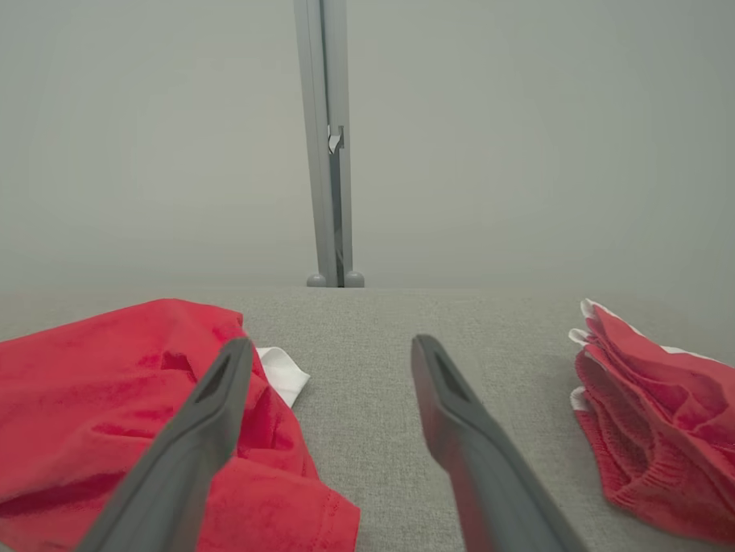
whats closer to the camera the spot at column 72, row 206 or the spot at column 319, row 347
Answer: spot at column 319, row 347
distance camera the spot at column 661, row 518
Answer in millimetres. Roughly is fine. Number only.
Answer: 202
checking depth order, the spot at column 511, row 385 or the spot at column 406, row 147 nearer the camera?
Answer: spot at column 511, row 385
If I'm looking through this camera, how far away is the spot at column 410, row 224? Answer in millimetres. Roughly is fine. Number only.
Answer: 734
